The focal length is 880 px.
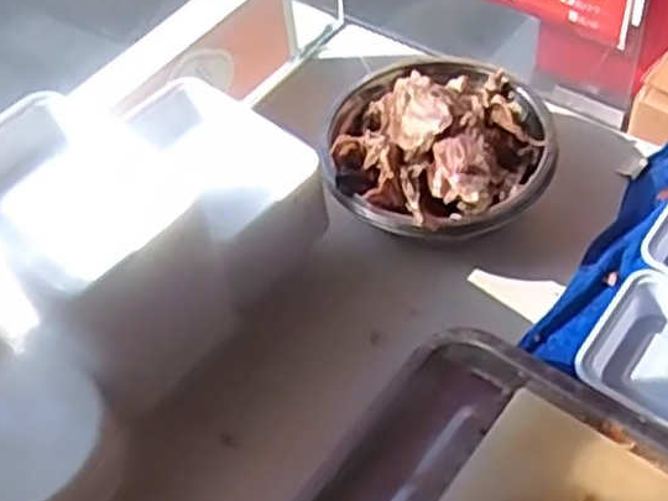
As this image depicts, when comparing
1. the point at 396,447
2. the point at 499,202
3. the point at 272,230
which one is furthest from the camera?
the point at 499,202

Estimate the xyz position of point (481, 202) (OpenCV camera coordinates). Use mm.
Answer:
(130, -42, 765)

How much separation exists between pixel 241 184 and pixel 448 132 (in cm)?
17.9

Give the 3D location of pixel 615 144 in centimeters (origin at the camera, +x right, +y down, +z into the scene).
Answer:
(24.1, -9.1, 74.5)

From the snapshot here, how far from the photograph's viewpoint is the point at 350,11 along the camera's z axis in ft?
7.746

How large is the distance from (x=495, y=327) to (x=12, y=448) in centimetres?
43.2

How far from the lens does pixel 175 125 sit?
776 mm

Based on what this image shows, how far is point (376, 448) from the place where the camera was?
57.7 cm

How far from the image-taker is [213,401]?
61.9 centimetres

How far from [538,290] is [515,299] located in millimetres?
25

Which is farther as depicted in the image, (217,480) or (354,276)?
(354,276)

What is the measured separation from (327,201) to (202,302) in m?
0.164

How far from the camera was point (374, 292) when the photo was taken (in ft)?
2.448

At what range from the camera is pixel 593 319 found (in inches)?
27.15

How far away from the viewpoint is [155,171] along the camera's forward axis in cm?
78.0

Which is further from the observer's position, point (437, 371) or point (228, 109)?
point (228, 109)

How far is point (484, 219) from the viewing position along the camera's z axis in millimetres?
776

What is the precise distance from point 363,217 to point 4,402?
316mm

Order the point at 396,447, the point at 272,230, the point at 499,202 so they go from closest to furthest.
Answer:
the point at 396,447
the point at 272,230
the point at 499,202

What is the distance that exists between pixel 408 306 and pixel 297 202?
0.471ft

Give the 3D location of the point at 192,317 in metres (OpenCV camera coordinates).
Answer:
(-0.099, 0.047, 0.618)

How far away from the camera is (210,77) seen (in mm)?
884

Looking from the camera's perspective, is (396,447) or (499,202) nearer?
(396,447)
